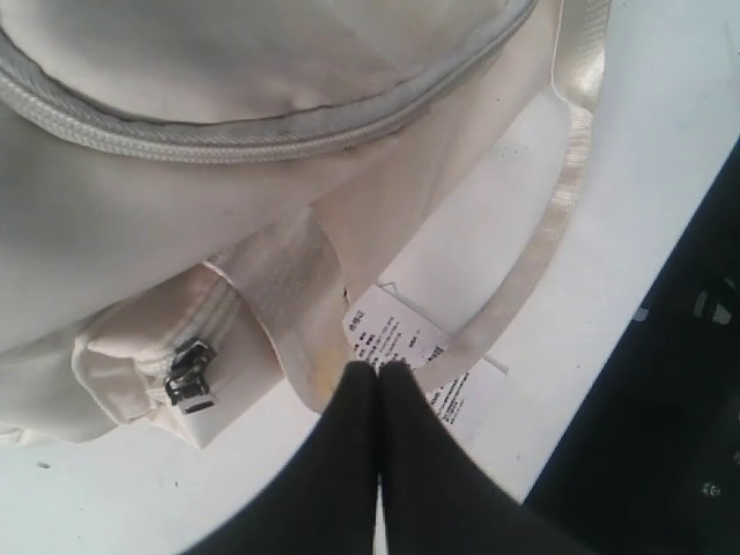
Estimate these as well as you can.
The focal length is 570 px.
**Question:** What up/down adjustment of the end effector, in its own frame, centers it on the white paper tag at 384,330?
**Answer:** 80 mm down

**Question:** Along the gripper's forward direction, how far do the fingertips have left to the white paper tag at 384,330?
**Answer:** 179 mm

